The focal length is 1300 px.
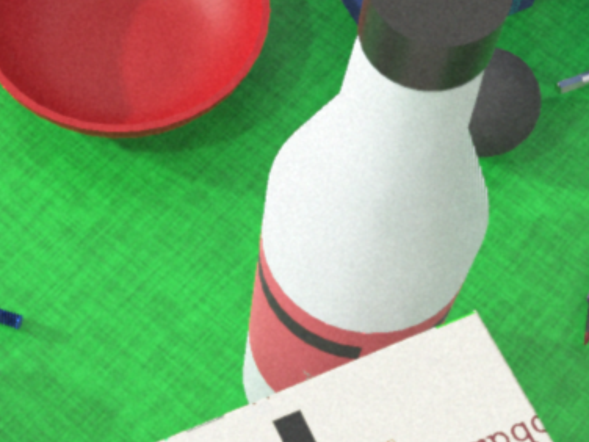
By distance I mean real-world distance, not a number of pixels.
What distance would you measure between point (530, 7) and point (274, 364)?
228 mm

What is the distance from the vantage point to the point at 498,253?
0.51 metres

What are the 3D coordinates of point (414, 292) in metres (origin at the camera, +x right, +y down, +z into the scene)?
(0.031, 0.019, 0.344)

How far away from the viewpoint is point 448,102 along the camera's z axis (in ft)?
0.95

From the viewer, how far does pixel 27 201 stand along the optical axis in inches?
19.79

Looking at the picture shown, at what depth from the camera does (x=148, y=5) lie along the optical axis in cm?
54.5

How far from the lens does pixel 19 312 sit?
0.48 m

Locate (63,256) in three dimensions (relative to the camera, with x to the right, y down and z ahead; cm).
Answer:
(-8.8, 1.4, 49.3)

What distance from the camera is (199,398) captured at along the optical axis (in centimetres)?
47.2

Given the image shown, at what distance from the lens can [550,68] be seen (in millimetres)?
551

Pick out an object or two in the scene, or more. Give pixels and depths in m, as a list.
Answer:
- bottle (381, 173): 0.315 m
- bowl (121, 13): 0.542 m

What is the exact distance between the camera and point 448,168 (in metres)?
0.32
